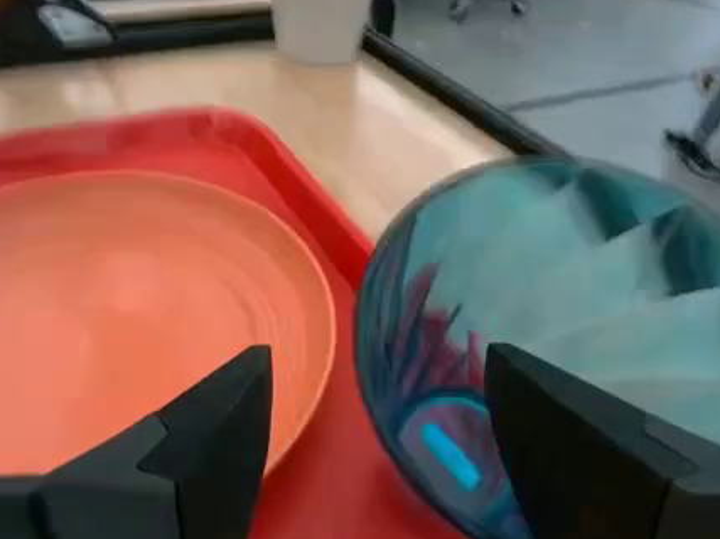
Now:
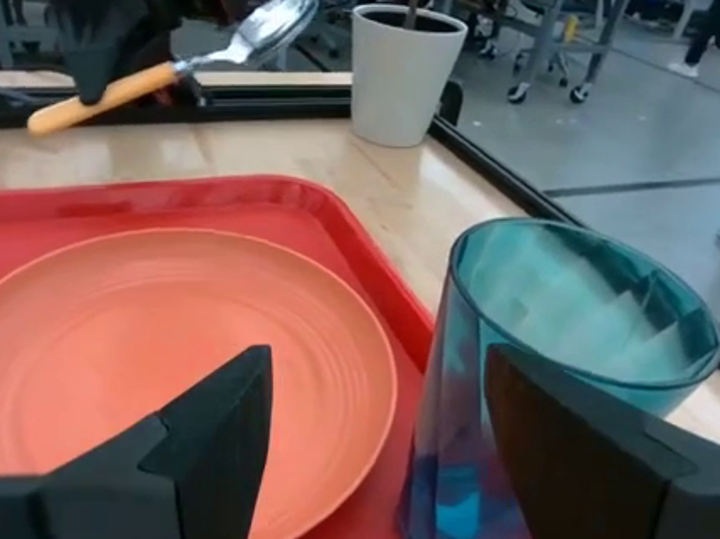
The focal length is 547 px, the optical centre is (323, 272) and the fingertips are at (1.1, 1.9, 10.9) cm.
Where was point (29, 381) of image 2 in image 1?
out of view
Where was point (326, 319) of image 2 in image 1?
[257, 258]
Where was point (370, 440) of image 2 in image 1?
[312, 376]
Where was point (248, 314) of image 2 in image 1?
[173, 263]
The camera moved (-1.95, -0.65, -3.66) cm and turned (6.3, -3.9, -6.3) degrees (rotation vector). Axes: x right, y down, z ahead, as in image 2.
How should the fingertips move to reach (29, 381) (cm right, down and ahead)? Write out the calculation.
In image 1: out of view, so can't triangulate
Depth by eye ~ 29.6 cm
Right of the camera = (x - centre x) * depth / focal length = (29 - 323) * 29.6 / 547 = -15.9 cm
Down from the camera = (y - centre y) * depth / focal length = (381 - 272) * 29.6 / 547 = 5.9 cm
From the fingertips = (right, down, depth) - fingertips = (-15.9, 5.9, 29.6) - (1.1, 1.9, 10.9) = (-17.0, 4.0, 18.7) cm
Would closing now pinch that exact spot? no
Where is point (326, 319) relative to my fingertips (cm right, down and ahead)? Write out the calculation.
In image 1: (257, 258)
Lens distortion: small
Corrected for the turn = (257, 258) rotated by (-6.3, 3.9, 6.3) degrees = (293, 313)
Shift in x = 293 - 326 = -33 px
Pixels from centre = 293 - 323 = -30 px
Depth = (focal length * move right - pixels from centre * move ahead) / shift = (547 * (-1.95) - (-30) * (-3.66)) / (-33) = (-1066.65 - 109.8) / (-33) = -1176.45 / (-33) = 35.6 cm
Right of the camera = (x - centre x) * depth / focal length = (326 - 323) * 35.6 / 547 = 0.2 cm
Down from the camera = (y - centre y) * depth / focal length = (319 - 272) * 35.6 / 547 = 3.1 cm
From the fingertips = (right, down, depth) - fingertips = (0.2, 3.1, 35.6) - (1.1, 1.9, 10.9) = (-0.9, 1.2, 24.7) cm
Would closing now pinch that exact spot? no
